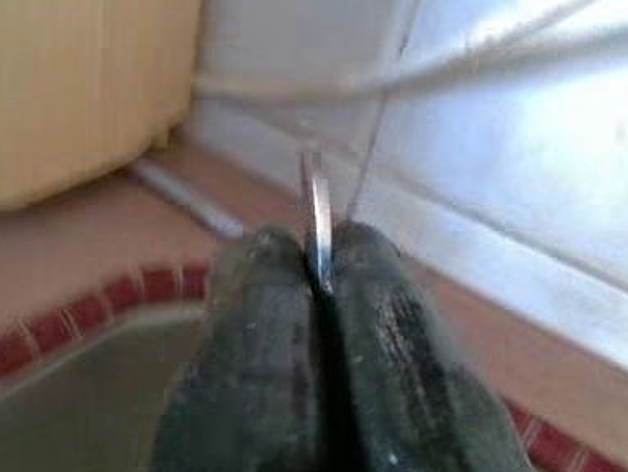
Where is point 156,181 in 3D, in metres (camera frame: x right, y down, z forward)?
(-0.088, -0.031, 0.353)

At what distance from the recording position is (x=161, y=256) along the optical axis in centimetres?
31.0

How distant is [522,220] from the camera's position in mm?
325

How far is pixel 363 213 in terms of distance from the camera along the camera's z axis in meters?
0.367

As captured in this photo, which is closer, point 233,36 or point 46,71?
point 46,71

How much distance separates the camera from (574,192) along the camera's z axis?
0.309 meters

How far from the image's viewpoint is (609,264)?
12.32 inches

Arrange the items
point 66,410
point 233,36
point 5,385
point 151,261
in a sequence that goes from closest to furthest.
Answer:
1. point 5,385
2. point 66,410
3. point 151,261
4. point 233,36

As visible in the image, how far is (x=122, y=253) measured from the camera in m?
0.305

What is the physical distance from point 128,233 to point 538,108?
0.664 feet

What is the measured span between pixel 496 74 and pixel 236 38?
149mm

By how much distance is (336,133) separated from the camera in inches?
14.12

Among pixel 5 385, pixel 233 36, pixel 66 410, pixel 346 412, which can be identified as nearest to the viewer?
pixel 346 412

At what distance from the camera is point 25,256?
0.284m

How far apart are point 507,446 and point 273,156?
13.12 inches

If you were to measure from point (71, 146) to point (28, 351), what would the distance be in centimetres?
9.9

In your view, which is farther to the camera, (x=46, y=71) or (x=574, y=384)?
(x=574, y=384)

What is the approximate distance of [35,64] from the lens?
25.3cm

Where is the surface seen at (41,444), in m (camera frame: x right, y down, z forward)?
(-0.115, 0.089, 0.264)

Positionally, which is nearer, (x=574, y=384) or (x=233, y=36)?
(x=574, y=384)

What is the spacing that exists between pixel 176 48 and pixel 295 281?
0.302m

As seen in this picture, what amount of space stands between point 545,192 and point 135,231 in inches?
7.81

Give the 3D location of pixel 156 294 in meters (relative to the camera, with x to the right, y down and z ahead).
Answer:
(-0.073, 0.027, 0.293)
